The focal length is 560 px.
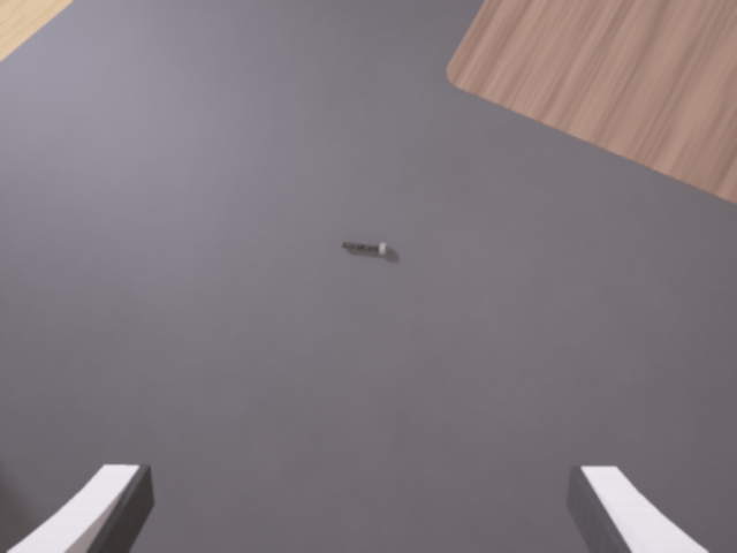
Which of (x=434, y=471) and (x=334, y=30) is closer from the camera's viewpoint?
(x=434, y=471)

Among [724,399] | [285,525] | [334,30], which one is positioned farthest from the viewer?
[334,30]

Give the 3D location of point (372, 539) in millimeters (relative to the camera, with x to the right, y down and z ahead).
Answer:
(2, 111, 236)

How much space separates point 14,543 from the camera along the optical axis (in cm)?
26.6

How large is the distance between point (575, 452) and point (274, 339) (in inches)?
5.47

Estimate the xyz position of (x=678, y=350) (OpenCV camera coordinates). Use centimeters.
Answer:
(12.6, 3.0, 22.8)

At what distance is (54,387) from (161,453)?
0.222 feet

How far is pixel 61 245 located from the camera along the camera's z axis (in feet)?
0.96

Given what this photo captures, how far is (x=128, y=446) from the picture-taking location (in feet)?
0.87

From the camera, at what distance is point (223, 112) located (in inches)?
11.43

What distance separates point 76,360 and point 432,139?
0.21 metres

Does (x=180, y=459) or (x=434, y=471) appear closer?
(x=434, y=471)

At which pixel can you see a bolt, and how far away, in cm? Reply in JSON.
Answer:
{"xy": [366, 247], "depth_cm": 25.7}

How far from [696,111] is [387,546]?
0.755ft

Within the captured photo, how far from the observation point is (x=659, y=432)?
223 mm

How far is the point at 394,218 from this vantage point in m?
0.26

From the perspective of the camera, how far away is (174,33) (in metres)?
0.31

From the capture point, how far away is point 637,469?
0.728ft
